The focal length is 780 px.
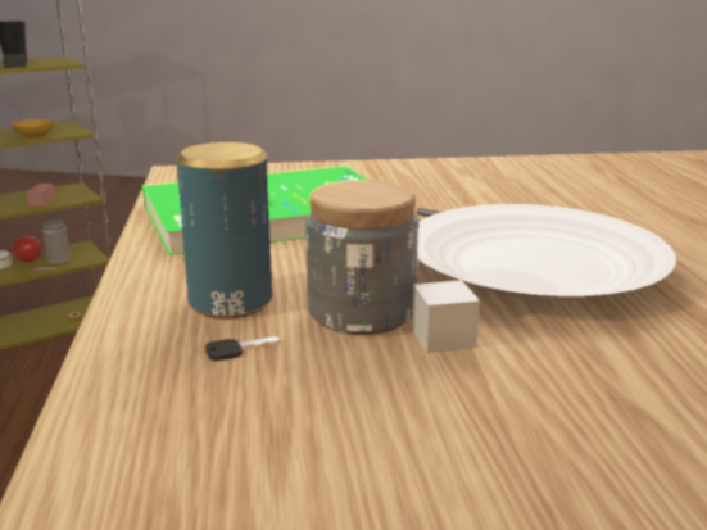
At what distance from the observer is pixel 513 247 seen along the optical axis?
72.2cm

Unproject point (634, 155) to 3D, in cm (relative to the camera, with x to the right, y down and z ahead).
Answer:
(39.0, -15.1, 107.3)

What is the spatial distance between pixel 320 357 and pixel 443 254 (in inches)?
7.90

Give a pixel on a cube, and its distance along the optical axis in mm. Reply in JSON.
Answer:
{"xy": [445, 316], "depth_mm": 530}

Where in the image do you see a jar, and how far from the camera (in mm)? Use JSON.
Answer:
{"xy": [361, 256], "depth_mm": 534}

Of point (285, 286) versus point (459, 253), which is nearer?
point (285, 286)

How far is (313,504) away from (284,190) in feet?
1.589

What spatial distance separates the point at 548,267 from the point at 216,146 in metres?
0.302

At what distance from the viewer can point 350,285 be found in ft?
1.780

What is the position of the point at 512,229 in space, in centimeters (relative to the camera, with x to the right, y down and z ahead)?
(15.5, -3.5, 75.3)

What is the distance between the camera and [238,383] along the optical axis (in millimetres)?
499

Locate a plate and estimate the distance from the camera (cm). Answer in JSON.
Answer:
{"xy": [543, 250], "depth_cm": 71.3}

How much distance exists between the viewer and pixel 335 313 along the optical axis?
1.821 ft

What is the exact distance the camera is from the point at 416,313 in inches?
21.88

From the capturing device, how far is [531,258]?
0.695 metres

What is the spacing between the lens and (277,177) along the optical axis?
874 millimetres

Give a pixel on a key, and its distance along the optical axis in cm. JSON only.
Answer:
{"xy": [234, 348], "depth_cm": 53.5}

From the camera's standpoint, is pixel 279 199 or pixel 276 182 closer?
pixel 279 199

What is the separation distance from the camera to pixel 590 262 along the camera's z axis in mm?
686

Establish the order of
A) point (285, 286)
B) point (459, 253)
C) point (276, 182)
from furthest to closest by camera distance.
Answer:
point (276, 182) > point (459, 253) > point (285, 286)

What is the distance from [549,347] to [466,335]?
6.1 cm
